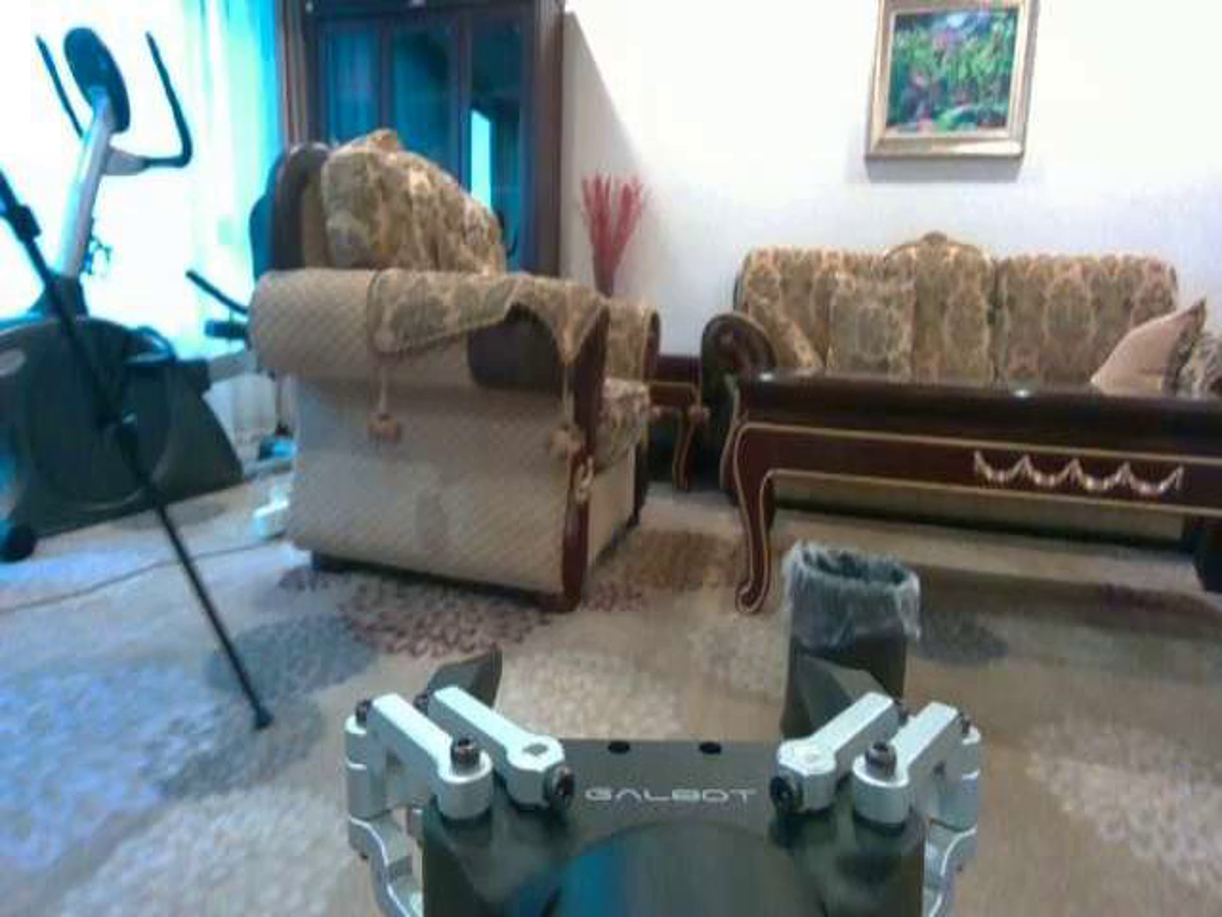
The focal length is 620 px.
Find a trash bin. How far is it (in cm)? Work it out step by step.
Location: (850, 602)
Edges: (790, 639), (906, 641)
Size in the image = sqrt((906 - 790)**2 + (641 - 639)**2) = 116 px
Actual size ~ 20.1 cm
Distance = focal length * actual size / size in the image = 620 * 20.1 / 116 = 107.4 cm
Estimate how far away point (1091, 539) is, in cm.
255.1
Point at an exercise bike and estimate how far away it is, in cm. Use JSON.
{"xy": [65, 478], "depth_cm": 203.9}
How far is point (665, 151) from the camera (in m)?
3.642
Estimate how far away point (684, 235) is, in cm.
365.8
